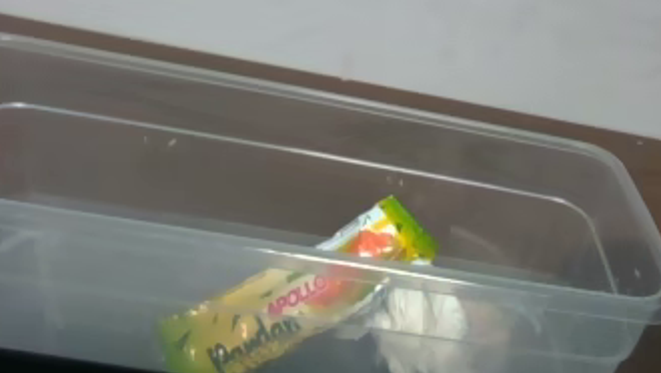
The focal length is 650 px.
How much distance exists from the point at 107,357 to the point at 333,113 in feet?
0.486

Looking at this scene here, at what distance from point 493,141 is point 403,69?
0.287 meters

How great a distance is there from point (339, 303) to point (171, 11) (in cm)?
44.6

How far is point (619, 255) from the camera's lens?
0.875 ft

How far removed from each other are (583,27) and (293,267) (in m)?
0.434

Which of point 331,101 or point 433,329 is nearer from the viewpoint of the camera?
point 433,329

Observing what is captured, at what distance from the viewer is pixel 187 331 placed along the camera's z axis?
0.825ft

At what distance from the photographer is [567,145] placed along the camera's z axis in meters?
0.317

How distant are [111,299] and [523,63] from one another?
17.22 inches

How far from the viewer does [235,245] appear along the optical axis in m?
0.222

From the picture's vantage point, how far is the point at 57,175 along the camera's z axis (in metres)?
0.371

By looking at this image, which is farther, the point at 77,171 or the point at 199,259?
the point at 77,171

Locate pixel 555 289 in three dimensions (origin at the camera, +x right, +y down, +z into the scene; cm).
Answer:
(7.7, 3.5, 21.3)

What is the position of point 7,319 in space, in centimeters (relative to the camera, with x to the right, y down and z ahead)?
(-11.6, 4.9, 26.1)

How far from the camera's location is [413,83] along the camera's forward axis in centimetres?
60.0

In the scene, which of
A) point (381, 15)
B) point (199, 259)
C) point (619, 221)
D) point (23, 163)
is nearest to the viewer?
point (199, 259)

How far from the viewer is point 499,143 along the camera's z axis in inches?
12.65

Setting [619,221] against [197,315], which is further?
[619,221]

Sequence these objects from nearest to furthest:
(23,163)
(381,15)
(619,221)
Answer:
(619,221)
(23,163)
(381,15)

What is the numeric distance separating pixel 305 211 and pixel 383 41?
27.4 centimetres

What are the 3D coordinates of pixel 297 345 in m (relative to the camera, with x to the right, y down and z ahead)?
(-0.011, 0.059, 0.246)

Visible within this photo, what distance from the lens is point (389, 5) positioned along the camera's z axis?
1.868 ft

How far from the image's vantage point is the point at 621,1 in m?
0.530
